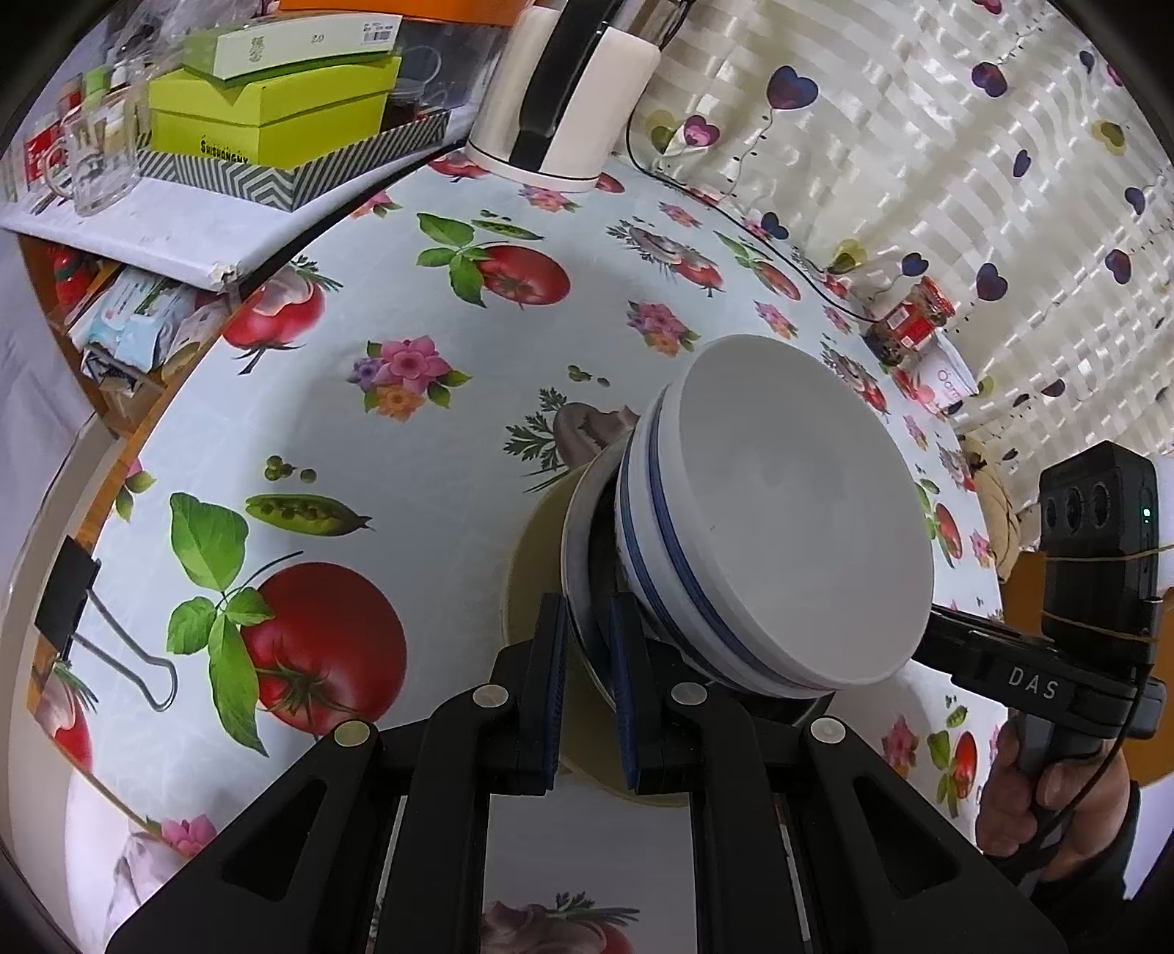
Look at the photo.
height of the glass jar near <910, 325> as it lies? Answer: Its top is 12.6 cm up.
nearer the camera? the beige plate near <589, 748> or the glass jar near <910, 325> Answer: I'd say the beige plate.
